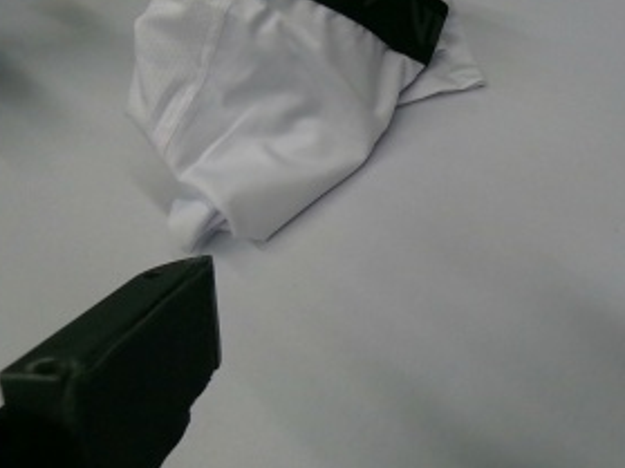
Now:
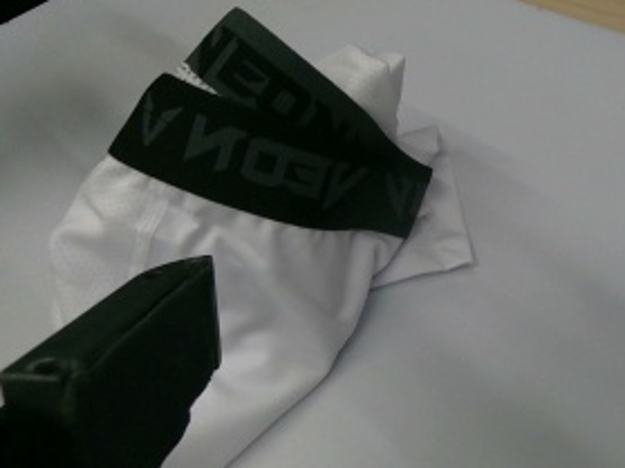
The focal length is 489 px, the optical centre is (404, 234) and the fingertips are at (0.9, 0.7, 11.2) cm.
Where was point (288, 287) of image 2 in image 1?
[336, 69]
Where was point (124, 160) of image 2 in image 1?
out of view
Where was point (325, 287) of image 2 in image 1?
[365, 81]
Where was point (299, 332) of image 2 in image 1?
[342, 118]
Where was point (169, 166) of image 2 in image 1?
out of view
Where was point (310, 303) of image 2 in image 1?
[352, 90]
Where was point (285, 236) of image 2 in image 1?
[335, 23]
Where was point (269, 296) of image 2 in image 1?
[319, 82]
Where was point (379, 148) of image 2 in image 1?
out of view
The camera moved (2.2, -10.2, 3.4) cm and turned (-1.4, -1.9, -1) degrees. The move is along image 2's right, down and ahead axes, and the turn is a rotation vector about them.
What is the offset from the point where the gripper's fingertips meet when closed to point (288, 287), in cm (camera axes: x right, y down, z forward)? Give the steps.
Same point in image 1: (336, 69)
Lens distortion: small
With the camera's turn undone = (336, 69) rotated by (1.4, 1.9, 1) degrees = (355, 55)
Parallax in y = 55 - 287 = -232 px
Pixels from centre = 55 - 234 = -179 px
Depth = (focal length * move down - pixels from centre * move ahead) / parallax = (489 * (-10.2) - (-179) * 3.4) / (-232) = (-4987.8 - (-608.6)) / (-232) = -4379.2 / (-232) = 18.9 cm
Right of the camera = (x - centre x) * depth / focal length = (288 - 404) * 18.9 / 489 = -4.5 cm
Down from the camera = (y - centre y) * depth / focal length = (287 - 234) * 18.9 / 489 = 2.0 cm
Offset = (right, down, depth) - fingertips = (-4.5, 2.0, 18.9) - (0.9, 0.7, 11.2) = (-5.4, 1.3, 7.7) cm
Between the fingers? no
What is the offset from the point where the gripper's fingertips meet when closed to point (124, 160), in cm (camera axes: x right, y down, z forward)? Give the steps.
Same point in image 1: out of view, so can't triangulate
Depth ~ 16.9 cm
Right of the camera = (x - centre x) * depth / focal length = (124 - 404) * 16.9 / 489 = -9.7 cm
Down from the camera = (y - centre y) * depth / focal length = (160 - 234) * 16.9 / 489 = -2.6 cm
Offset = (right, down, depth) - fingertips = (-9.7, -2.6, 16.9) - (0.9, 0.7, 11.2) = (-10.6, -3.3, 5.7) cm
Between the fingers? no
